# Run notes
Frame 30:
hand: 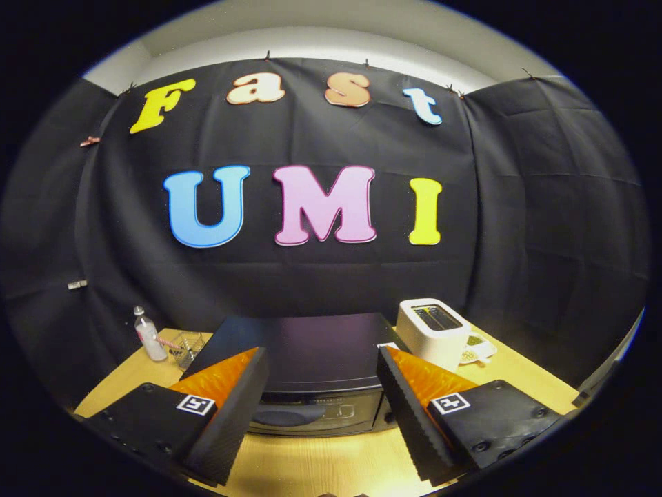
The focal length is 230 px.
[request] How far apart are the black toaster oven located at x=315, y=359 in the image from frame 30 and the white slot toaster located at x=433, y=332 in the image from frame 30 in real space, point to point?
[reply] 10.1 in
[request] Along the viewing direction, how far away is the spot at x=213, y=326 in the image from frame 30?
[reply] 27.3 in
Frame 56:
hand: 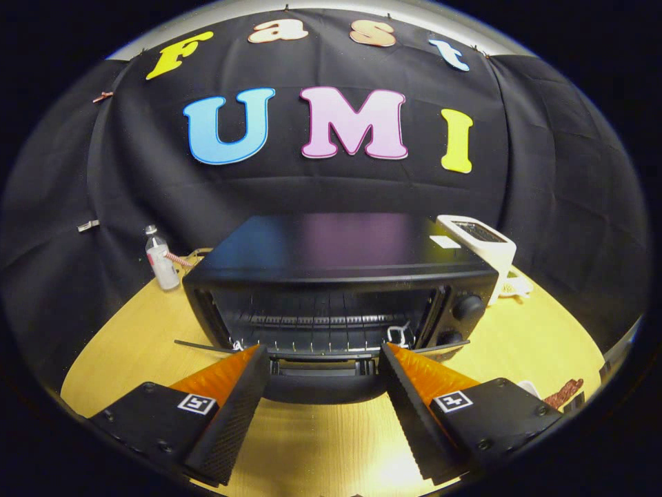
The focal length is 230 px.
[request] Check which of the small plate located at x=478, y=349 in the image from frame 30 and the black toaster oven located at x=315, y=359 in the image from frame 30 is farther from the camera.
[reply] the small plate
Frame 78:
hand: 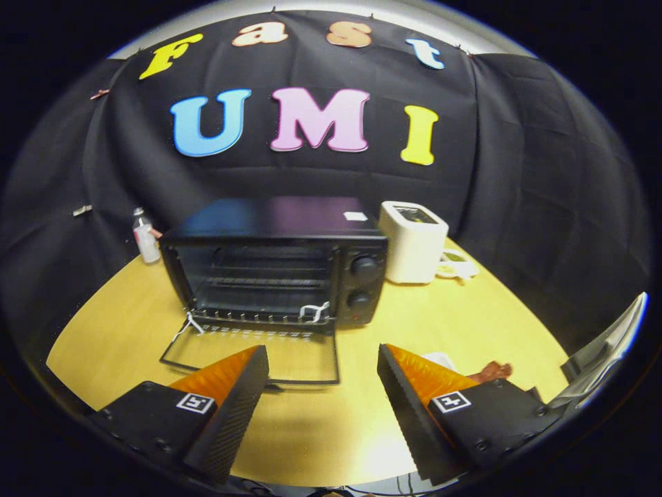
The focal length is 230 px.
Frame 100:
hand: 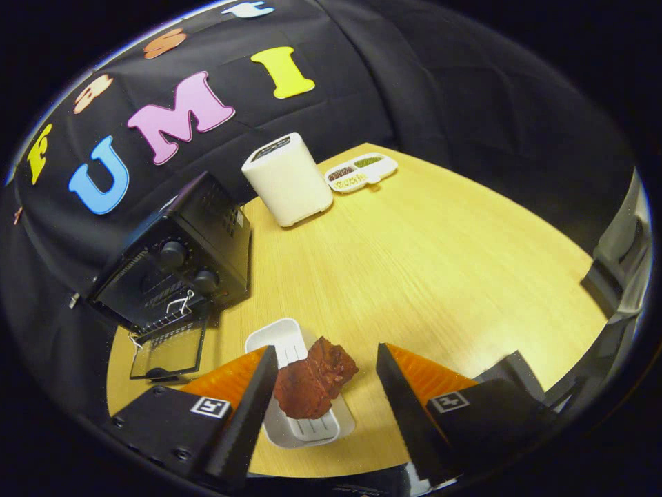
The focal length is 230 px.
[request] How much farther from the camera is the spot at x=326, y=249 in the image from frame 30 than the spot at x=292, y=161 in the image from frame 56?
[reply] 4.8 in
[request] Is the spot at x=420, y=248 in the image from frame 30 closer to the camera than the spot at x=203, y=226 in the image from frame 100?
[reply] nope
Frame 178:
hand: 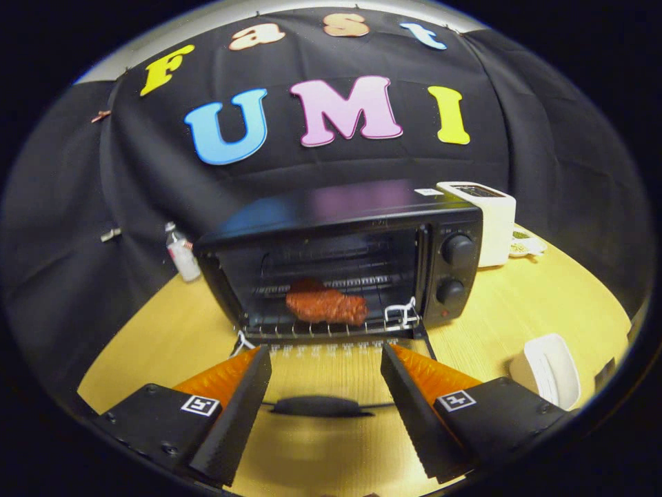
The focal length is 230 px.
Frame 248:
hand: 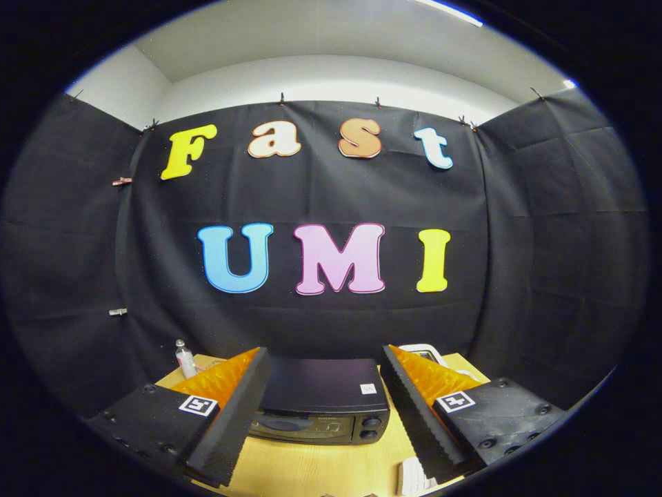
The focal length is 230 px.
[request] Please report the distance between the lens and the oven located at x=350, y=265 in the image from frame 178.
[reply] 15.6 in
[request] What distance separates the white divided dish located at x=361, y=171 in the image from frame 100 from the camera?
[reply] 19.4 in
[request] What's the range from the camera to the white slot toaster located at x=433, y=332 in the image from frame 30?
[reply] 15.3 in
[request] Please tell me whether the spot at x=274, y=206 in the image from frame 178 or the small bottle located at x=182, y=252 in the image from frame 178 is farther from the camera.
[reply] the small bottle located at x=182, y=252 in the image from frame 178
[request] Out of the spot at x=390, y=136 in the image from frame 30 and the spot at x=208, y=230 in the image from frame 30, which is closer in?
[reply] the spot at x=208, y=230 in the image from frame 30
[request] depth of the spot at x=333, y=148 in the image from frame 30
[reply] 30.5 in
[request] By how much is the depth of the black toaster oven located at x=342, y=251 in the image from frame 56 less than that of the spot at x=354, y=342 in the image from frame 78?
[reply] 4.0 in
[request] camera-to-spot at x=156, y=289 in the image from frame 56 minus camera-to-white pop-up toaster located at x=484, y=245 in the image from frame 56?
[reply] 5.6 in
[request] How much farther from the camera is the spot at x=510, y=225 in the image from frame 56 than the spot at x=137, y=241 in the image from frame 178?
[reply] 7.1 in
